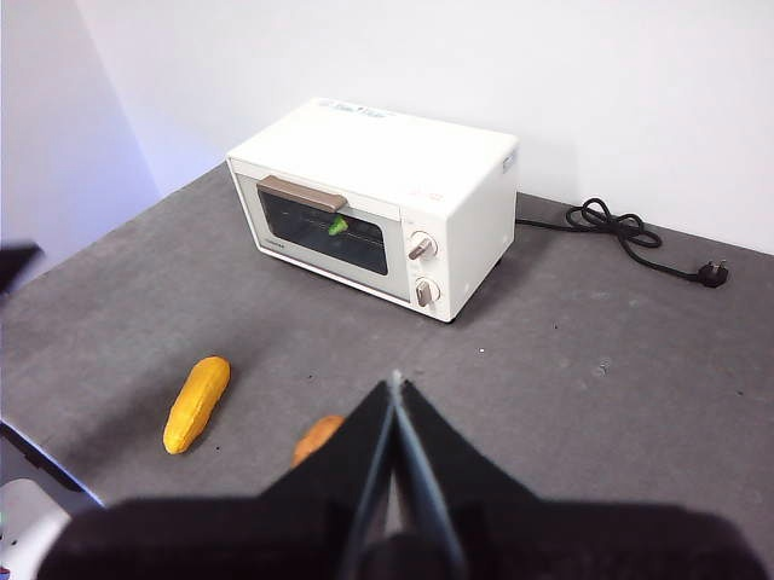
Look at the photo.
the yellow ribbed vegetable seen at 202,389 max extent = 13 centimetres.
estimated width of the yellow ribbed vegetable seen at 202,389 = 4 centimetres.
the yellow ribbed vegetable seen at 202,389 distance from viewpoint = 67 centimetres.
